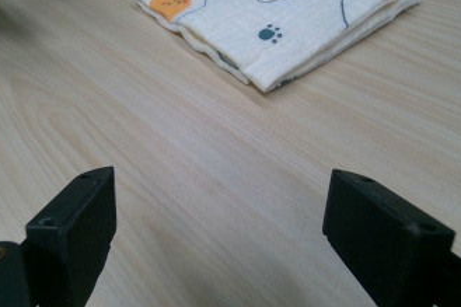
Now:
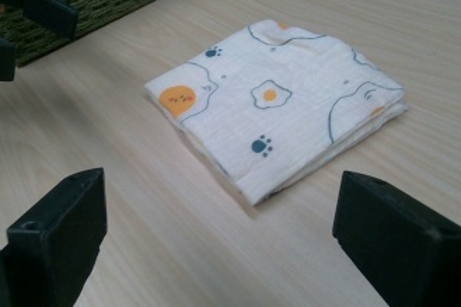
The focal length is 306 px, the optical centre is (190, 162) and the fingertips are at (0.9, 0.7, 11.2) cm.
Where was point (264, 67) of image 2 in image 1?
out of view
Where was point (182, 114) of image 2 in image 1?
[178, 14]
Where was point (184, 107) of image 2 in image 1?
[179, 8]
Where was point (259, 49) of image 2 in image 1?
out of view
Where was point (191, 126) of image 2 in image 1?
[189, 21]
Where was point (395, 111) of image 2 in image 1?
[410, 0]
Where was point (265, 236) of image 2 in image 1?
[279, 122]
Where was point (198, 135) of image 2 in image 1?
[197, 29]
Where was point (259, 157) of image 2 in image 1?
[269, 44]
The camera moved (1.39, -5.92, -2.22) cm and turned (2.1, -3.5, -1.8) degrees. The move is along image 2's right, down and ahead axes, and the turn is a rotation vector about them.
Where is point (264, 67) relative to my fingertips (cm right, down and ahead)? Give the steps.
Match in image 1: out of view, so can't triangulate
Estimated depth ~ 25.2 cm
Right of the camera = (x - centre x) * depth / focal length = (264 - 190) * 25.2 / 306 = 6.1 cm
Down from the camera = (y - centre y) * depth / focal length = (67 - 162) * 25.2 / 306 = -7.8 cm
Offset = (right, down, depth) - fingertips = (6.1, -7.8, 25.2) - (0.9, 0.7, 11.2) = (5.2, -8.5, 14.0) cm
Between the fingers? no
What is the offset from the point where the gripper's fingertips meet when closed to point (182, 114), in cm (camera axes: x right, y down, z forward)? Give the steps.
Match in image 1: (178, 14)
Lens distortion: small
With the camera's turn undone = (178, 14) rotated by (-2.1, 3.5, 1.8) degrees = (201, 28)
Shift in y = 28 - 114 = -86 px
Pixels from centre = 28 - 162 = -134 px
Depth = (focal length * move down - pixels from centre * move ahead) / shift = (306 * (-5.92) - (-134) * (-2.22)) / (-86) = (-1811.52 - 297.48) / (-86) = -2109 / (-86) = 24.5 cm
Right of the camera = (x - centre x) * depth / focal length = (182 - 190) * 24.5 / 306 = -0.6 cm
Down from the camera = (y - centre y) * depth / focal length = (114 - 162) * 24.5 / 306 = -3.8 cm
Offset = (right, down, depth) - fingertips = (-0.6, -3.8, 24.5) - (0.9, 0.7, 11.2) = (-1.5, -4.5, 13.3) cm
Between the fingers? no
